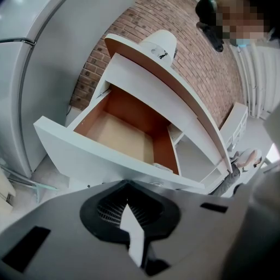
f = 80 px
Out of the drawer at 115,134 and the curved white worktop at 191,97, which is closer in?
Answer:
The curved white worktop
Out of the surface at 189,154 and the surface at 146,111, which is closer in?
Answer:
The surface at 146,111
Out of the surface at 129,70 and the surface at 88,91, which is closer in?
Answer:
The surface at 129,70
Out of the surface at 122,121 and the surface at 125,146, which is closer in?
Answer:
The surface at 125,146
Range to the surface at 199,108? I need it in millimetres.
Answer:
209 mm
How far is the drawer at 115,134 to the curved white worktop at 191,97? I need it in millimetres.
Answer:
261 mm
